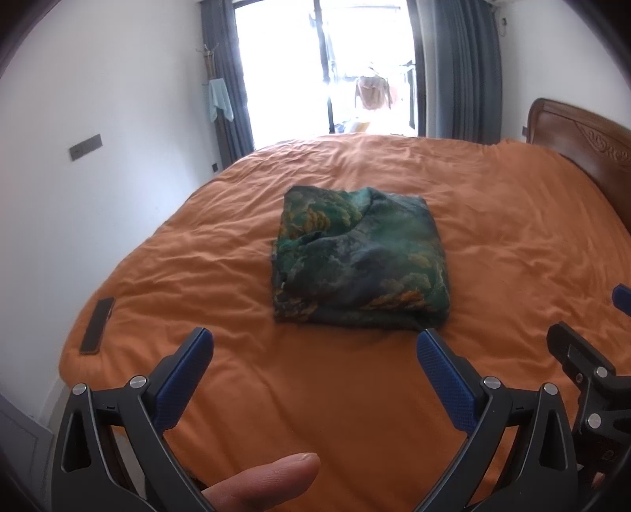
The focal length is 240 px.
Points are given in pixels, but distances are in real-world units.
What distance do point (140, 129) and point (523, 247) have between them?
85.63 inches

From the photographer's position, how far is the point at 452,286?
15.70 inches

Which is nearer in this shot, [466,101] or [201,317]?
[201,317]

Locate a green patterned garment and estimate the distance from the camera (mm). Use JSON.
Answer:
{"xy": [360, 257], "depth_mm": 354}

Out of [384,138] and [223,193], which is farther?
[384,138]

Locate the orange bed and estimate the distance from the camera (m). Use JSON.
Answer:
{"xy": [512, 219], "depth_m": 0.554}

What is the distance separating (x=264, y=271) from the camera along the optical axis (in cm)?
46.3

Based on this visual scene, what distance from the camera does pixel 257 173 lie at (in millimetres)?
976

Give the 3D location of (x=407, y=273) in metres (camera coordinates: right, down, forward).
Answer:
(0.138, 0.014, 0.343)

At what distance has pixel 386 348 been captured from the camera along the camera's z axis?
32.5 cm

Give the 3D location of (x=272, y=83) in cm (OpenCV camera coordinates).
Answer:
(-47.3, -207.4, 223.3)

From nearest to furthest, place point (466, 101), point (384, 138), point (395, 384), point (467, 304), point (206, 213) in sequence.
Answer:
point (395, 384) < point (467, 304) < point (206, 213) < point (384, 138) < point (466, 101)

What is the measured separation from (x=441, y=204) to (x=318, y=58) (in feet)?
8.169

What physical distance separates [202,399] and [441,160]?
127.2 cm

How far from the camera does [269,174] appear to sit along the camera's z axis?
3.063 ft

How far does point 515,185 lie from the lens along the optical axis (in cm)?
75.6

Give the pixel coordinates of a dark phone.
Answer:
(96, 325)

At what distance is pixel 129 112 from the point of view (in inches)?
43.33

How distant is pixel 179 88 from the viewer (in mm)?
1496

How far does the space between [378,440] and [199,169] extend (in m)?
2.488
